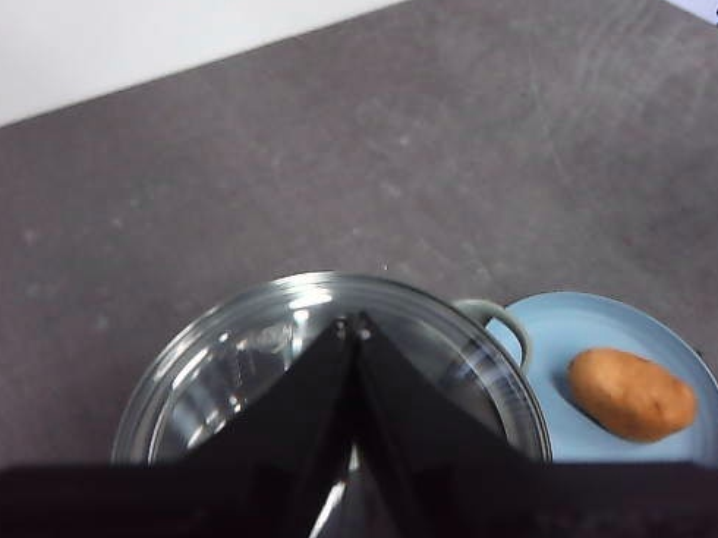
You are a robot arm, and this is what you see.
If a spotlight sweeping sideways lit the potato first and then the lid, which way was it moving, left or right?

left

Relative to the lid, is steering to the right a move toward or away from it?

away from

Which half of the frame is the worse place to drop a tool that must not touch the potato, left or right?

right

